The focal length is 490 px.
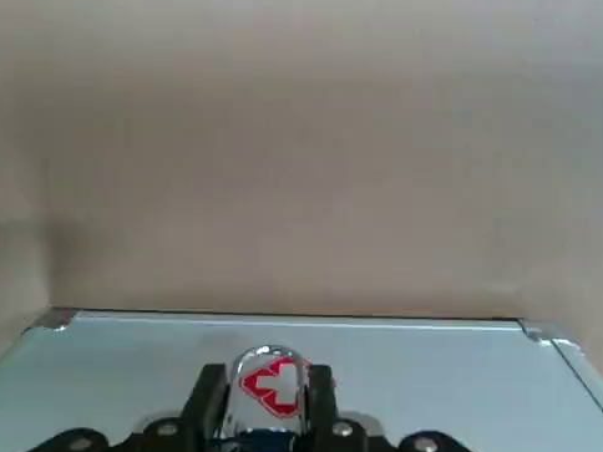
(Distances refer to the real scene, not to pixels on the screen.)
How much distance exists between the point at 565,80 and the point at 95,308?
0.759 feet

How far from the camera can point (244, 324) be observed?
219mm

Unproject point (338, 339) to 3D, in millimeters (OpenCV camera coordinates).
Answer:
(16, 49, 207)

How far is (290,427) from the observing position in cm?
14.7

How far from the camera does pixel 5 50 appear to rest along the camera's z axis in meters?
0.194

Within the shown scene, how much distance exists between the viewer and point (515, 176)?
0.669ft

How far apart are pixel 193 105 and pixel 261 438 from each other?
0.131m

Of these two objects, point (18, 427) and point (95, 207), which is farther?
point (95, 207)

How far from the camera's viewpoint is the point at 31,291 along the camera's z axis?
0.234 metres

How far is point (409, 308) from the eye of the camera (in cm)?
22.8

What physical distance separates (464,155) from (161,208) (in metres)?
0.133

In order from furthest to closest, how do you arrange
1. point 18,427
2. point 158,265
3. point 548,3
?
point 158,265 > point 548,3 > point 18,427

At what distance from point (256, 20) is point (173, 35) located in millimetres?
33

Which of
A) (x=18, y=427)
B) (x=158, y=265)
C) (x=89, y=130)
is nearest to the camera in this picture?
(x=18, y=427)

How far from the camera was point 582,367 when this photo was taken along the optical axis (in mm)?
189

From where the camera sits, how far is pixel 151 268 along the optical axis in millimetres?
227

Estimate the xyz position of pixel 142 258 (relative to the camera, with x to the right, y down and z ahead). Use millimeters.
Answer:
(-74, 15, 225)

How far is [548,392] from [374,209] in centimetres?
9.7

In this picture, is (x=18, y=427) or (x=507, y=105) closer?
(x=18, y=427)

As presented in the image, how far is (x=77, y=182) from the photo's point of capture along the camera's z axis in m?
0.213

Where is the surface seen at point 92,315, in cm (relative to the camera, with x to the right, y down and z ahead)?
(-9.9, 4.2, 22.5)

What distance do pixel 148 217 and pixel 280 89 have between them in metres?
0.082

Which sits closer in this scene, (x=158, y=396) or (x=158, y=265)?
(x=158, y=396)
